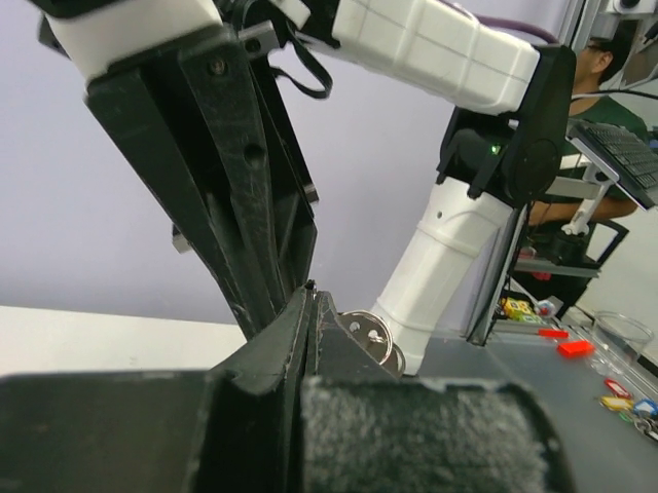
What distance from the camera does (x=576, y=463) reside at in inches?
20.39

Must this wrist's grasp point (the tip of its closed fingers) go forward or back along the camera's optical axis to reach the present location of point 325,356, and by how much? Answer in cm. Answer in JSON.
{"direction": "back", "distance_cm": 6.4}

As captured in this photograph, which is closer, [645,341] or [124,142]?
[124,142]

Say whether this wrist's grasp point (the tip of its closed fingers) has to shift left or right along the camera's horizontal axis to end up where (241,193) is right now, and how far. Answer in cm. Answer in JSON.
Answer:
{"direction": "left", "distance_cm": 2.8}

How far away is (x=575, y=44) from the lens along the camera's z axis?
23.01 inches

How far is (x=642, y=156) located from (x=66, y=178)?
2.912 ft

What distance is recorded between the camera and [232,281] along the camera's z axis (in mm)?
158

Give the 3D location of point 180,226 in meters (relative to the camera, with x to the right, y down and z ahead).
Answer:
(-0.057, -0.010, 0.158)

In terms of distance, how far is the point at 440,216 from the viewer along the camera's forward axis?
0.386 metres

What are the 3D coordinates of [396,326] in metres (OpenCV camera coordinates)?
(0.068, 0.074, 0.397)

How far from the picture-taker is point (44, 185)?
636 millimetres

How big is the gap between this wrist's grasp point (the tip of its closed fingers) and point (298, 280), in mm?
40

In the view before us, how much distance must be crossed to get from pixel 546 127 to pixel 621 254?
237.6 cm

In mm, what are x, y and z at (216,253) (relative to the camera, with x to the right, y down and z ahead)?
(-43, 1, 158)

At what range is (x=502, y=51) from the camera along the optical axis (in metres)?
0.302

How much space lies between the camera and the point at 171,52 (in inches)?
5.81

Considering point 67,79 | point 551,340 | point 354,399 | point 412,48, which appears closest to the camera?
point 354,399

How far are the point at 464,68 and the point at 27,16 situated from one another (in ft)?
1.972

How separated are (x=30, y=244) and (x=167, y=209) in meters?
0.672

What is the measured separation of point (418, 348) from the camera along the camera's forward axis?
0.408 m

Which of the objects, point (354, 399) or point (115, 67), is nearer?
point (354, 399)

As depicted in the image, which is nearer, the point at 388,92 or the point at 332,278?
the point at 388,92

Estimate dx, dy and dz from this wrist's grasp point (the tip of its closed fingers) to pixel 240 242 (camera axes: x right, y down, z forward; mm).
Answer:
(-29, -20, 11)

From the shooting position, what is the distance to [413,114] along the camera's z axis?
63.8cm

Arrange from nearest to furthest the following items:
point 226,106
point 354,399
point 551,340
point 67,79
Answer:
point 354,399 → point 226,106 → point 67,79 → point 551,340

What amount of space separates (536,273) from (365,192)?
88.8 centimetres

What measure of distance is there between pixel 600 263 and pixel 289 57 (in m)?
1.265
